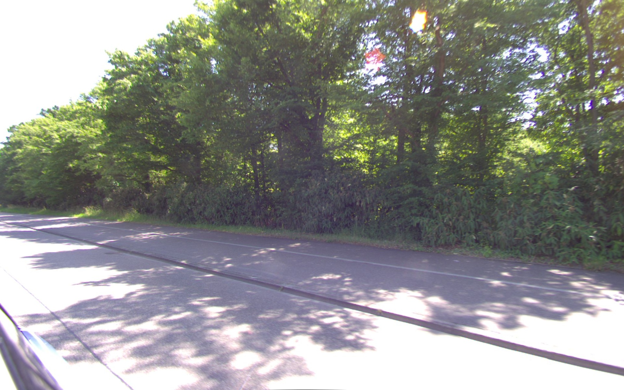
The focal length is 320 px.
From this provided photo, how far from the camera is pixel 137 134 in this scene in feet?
68.0

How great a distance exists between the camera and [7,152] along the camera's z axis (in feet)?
203

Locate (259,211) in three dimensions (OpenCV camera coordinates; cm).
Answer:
(-250, 89, 1695)

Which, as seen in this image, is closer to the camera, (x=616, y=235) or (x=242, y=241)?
(x=616, y=235)

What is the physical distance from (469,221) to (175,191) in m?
16.0

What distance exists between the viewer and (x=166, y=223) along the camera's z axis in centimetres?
1870

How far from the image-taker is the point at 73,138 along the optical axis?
33.9m

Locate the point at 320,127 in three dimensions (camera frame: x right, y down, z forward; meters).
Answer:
(0.56, -2.80, 14.01)

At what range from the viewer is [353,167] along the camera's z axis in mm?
14070

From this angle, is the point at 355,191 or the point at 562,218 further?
the point at 355,191

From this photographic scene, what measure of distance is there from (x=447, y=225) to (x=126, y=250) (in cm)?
1006

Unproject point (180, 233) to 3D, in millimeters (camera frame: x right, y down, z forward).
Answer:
(-5592, 1687, 14305)

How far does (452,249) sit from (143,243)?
1003 cm

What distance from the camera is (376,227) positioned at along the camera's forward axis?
10.6 m

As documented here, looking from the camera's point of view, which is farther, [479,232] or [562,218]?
[479,232]

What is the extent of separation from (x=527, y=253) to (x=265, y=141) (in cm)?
1172

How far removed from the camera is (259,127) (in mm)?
12505

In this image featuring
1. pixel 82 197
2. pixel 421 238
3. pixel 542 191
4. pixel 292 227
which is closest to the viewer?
pixel 542 191

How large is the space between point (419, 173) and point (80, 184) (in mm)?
41740

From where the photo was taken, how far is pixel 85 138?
27.1m

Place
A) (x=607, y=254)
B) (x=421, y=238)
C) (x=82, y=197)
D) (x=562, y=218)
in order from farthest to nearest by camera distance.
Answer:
(x=82, y=197), (x=421, y=238), (x=562, y=218), (x=607, y=254)

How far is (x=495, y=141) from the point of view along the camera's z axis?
10.3 m

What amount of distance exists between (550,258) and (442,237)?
2.31 m
